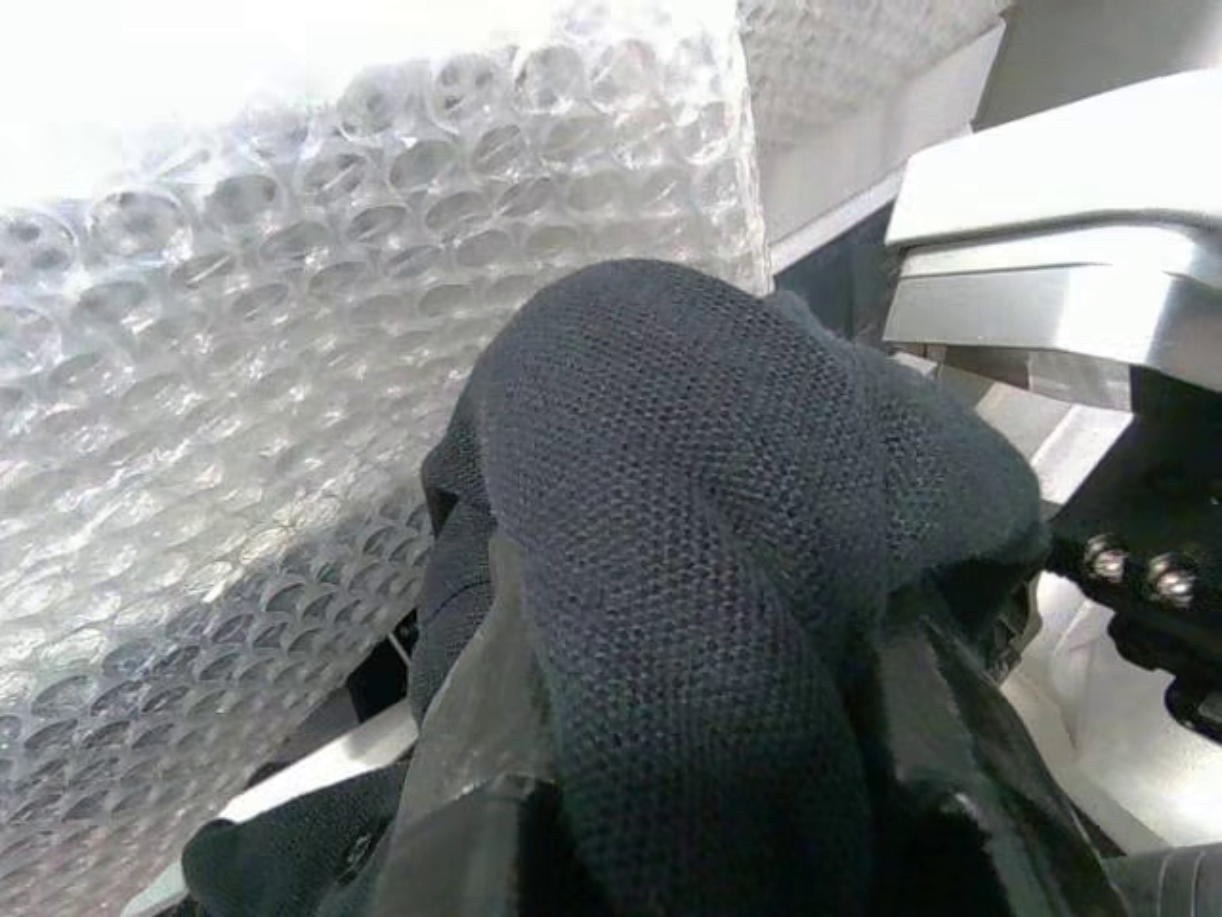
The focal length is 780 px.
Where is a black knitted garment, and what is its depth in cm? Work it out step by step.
Position in the image: (718, 478)
Endpoints: (572, 832), (818, 331)
Apparent span = √((818 − 572)² + (832 − 331)²) = 558 px
Actual span ≈ 4.5 cm
Depth = focal length × actual span / apparent span = 780 × 4.5 / 558 = 6.3 cm
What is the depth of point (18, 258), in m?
0.08
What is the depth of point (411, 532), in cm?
15.4
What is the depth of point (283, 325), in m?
0.10
